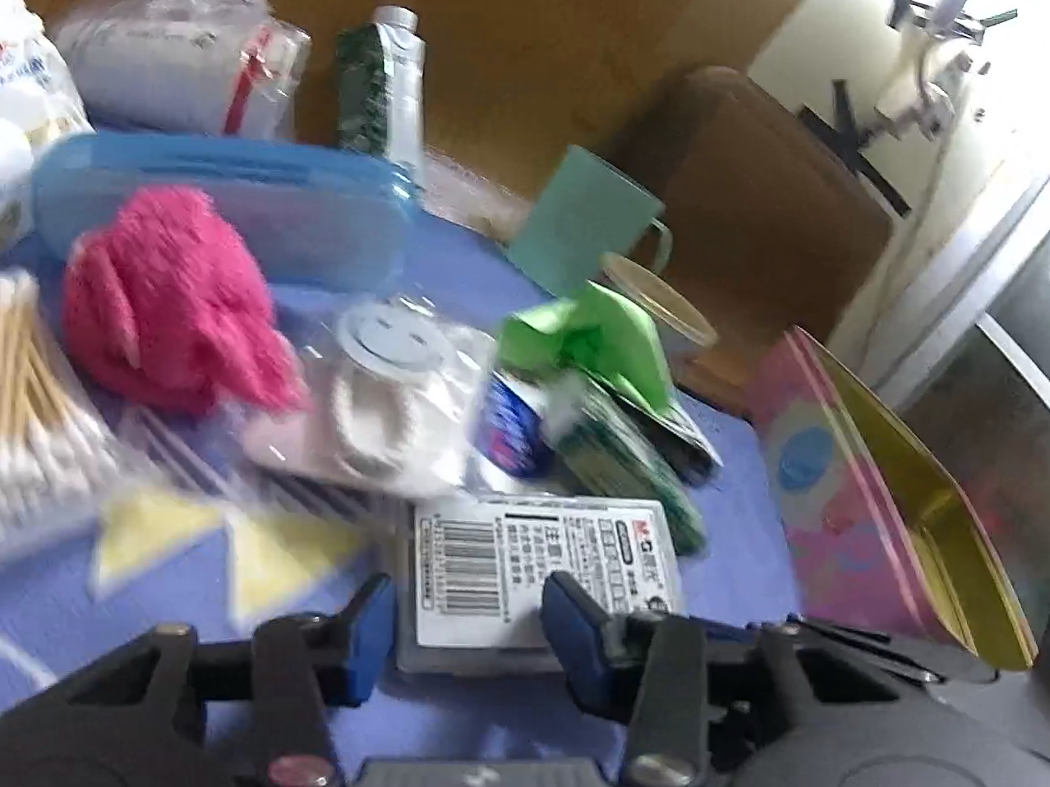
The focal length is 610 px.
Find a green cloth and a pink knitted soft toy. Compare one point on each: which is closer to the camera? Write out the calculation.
Green cloth: at (596, 332), depth: about 27.2 cm
Pink knitted soft toy: at (167, 298), depth: about 14.1 cm
Depths: 14.1 < 27.2
Closer to the camera: pink knitted soft toy
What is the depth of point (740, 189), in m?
0.48
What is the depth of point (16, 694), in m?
0.09
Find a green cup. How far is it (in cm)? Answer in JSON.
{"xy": [591, 209], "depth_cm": 39.7}
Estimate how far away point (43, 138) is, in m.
0.15
